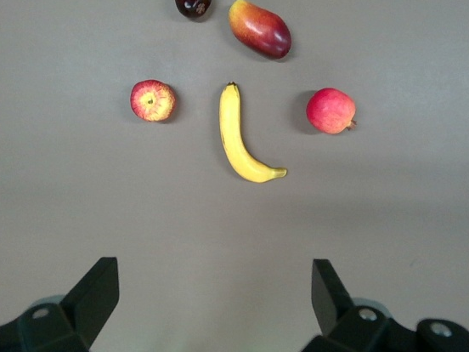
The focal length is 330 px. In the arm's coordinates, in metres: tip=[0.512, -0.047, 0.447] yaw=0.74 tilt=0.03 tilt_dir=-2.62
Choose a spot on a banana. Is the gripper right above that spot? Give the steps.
Banana: pixel (252, 169)
Where the gripper would land: (237, 167)
Error right in the image ~ 0.026 m
Error up in the image ~ -0.004 m
Image right, in the arm's axes = (cos(yaw), sin(yaw)) = (cos(0.74), sin(0.74)) = (0.738, 0.674)
Image up, in the arm's axes = (-sin(yaw), cos(yaw)) = (-0.674, 0.738)
Move = error right * image right + error up * image up = 0.026 * (0.738, 0.674) + (-0.004) * (-0.674, 0.738) = (0.022, 0.015) m
Target = tip + move = (0.512, -0.047) + (0.022, 0.015) = (0.534, -0.032) m
Length of the move = sqrt(0.022**2 + 0.015**2) = 0.027 m
Lined up (within 0.02 m)? 0.027 >= 0.02, so no
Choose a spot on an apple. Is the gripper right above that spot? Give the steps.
Apple: pixel (152, 96)
Where the gripper would land: (237, 167)
Error right in the image ~ -0.136 m
Error up in the image ~ 0.125 m
Image right, in the arm's axes = (cos(yaw), sin(yaw)) = (cos(0.74), sin(0.74)) = (0.738, 0.674)
Image up, in the arm's axes = (-sin(yaw), cos(yaw)) = (-0.674, 0.738)
Move = error right * image right + error up * image up = -0.136 * (0.738, 0.674) + 0.125 * (-0.674, 0.738) = (-0.185, 0.001) m
Target = tip + move = (0.512, -0.047) + (-0.185, 0.001) = (0.327, -0.046) m
Length of the move = sqrt((-0.185)**2 + 0.001**2) = 0.185 m
Lined up (within 0.02 m)? 0.185 >= 0.02, so no
